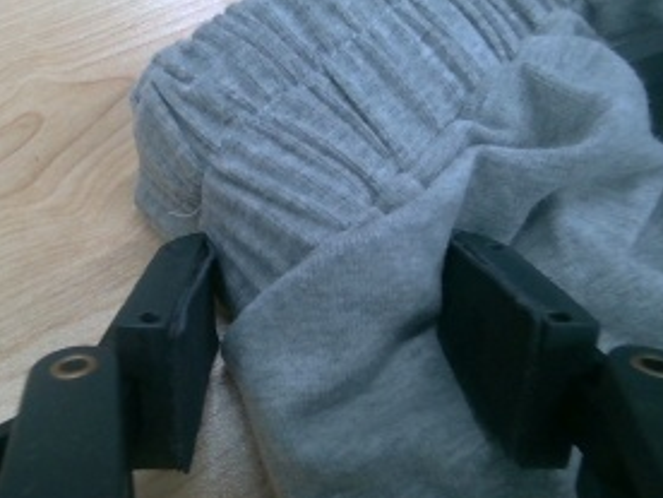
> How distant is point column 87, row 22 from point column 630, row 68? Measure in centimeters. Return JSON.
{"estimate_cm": 13.1}
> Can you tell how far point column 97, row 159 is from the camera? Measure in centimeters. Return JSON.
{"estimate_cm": 11.9}
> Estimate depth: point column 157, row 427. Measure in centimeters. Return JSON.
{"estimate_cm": 6.8}
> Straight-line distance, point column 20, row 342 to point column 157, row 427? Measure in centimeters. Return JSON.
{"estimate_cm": 5.0}
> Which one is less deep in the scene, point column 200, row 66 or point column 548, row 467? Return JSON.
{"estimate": "point column 548, row 467"}
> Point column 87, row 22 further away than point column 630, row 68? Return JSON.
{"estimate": true}
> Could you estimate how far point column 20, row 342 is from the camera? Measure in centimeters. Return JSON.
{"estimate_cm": 9.8}
